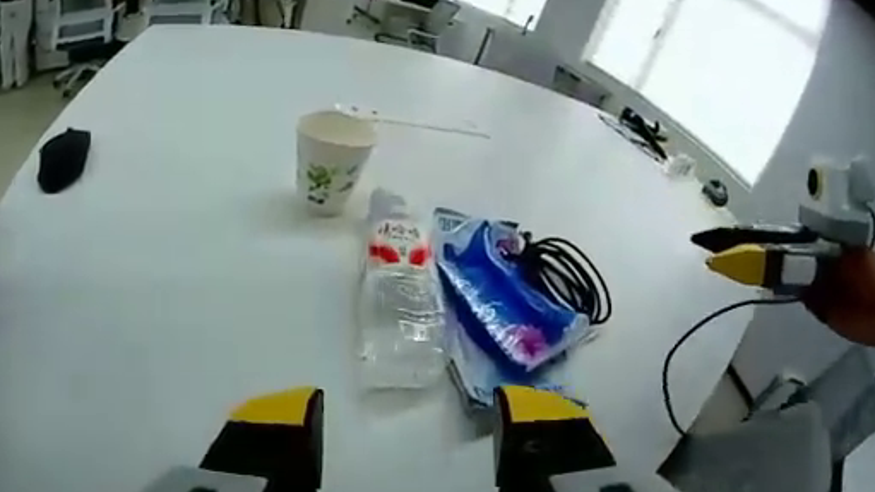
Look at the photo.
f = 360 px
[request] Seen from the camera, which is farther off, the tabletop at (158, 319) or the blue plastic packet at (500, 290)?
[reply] The blue plastic packet is the farther one.
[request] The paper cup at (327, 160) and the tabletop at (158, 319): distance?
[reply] It comes to 18.6 centimetres.
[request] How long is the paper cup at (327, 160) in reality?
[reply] 9.8 centimetres or so.
